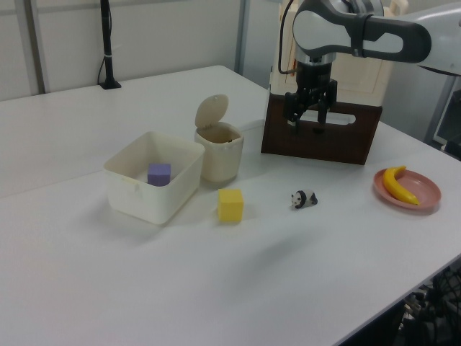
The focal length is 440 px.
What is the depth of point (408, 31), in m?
0.64
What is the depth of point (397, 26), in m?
0.65
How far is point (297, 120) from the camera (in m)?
0.99
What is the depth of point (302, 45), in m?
0.78
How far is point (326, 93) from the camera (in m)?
1.03
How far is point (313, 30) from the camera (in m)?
0.75
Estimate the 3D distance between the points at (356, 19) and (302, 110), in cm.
30.0
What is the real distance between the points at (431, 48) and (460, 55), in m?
0.04
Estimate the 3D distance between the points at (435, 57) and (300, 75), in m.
0.34
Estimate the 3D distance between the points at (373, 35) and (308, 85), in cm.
26.8
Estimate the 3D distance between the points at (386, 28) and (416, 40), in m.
0.05
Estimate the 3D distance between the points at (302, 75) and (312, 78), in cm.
2.5
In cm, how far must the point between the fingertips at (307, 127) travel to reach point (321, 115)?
4.6
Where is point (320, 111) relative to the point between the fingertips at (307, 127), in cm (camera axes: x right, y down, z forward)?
3.1, -3.9, 1.0
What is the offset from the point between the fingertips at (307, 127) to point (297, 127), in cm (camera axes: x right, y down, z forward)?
-3.2, 0.4, -4.2
